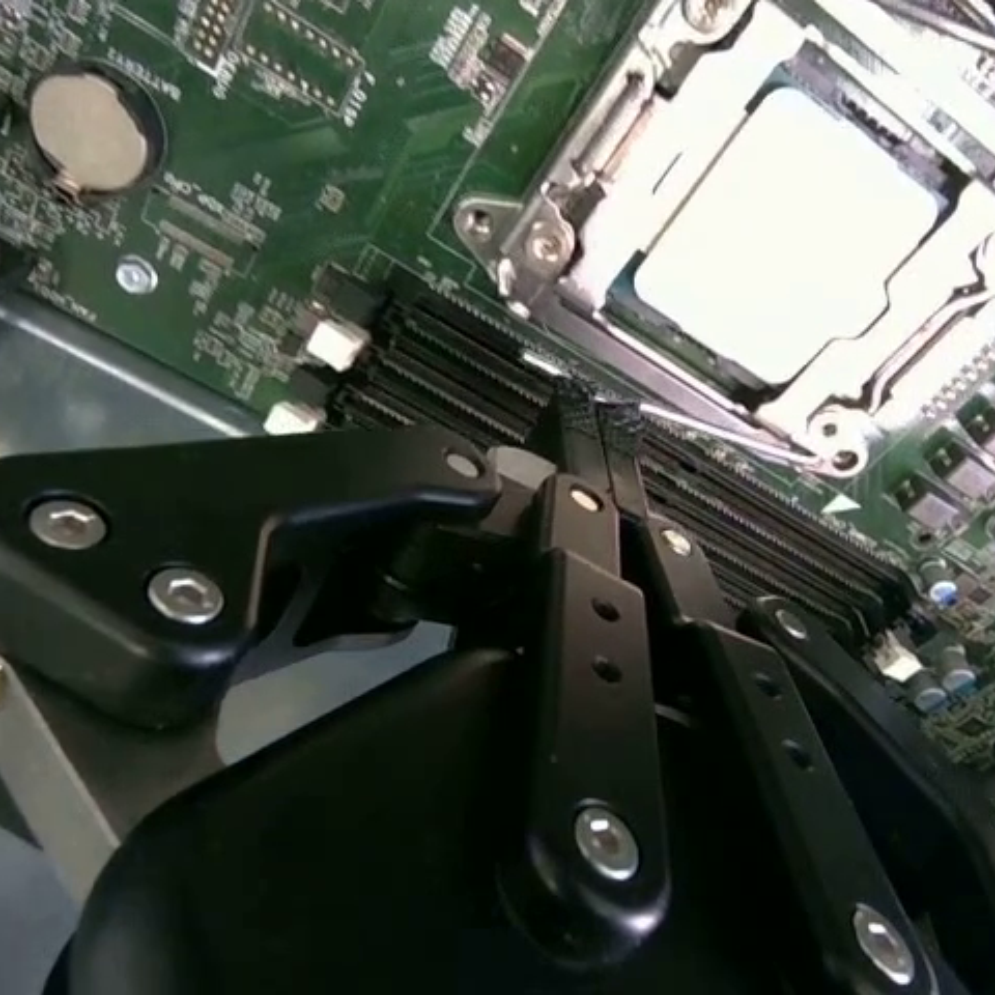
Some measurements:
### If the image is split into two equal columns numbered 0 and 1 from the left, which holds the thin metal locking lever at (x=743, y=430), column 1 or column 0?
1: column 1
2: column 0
1

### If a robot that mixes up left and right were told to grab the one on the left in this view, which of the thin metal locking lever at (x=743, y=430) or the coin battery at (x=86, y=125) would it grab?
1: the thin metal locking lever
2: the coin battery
1

